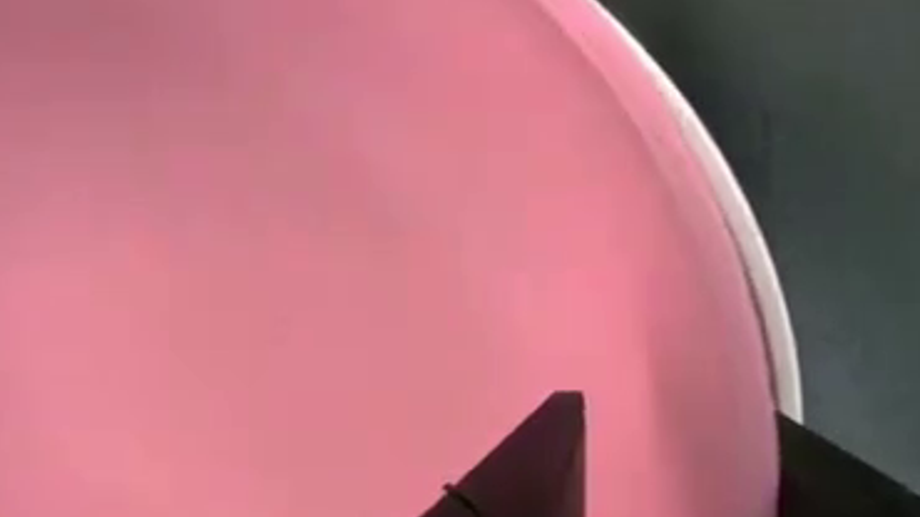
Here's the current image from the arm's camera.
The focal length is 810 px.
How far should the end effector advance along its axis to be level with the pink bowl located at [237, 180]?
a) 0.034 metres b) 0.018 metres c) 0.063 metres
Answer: c)
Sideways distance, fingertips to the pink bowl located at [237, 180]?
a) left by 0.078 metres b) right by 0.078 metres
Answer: a)
